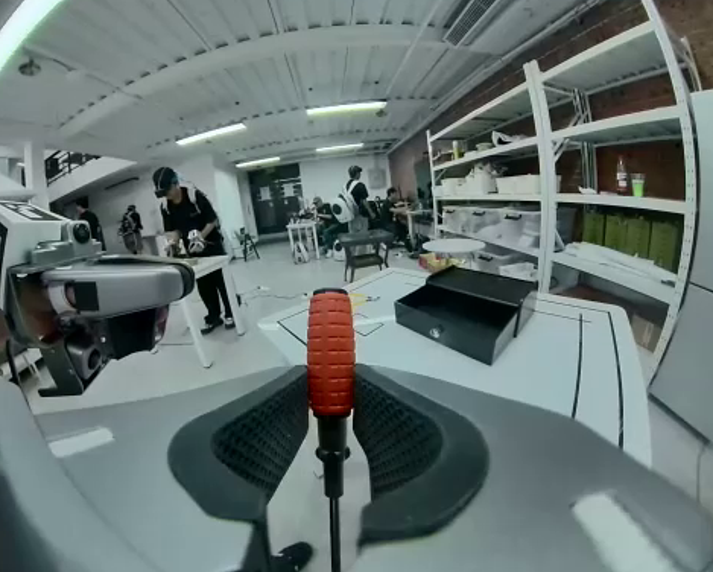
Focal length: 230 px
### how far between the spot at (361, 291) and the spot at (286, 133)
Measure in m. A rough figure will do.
5.12 m

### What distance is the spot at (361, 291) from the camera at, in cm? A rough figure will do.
77 cm

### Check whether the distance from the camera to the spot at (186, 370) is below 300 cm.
yep

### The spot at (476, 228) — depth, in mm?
2295 mm

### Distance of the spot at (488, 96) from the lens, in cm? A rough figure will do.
223 cm

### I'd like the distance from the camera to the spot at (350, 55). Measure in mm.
1970 mm

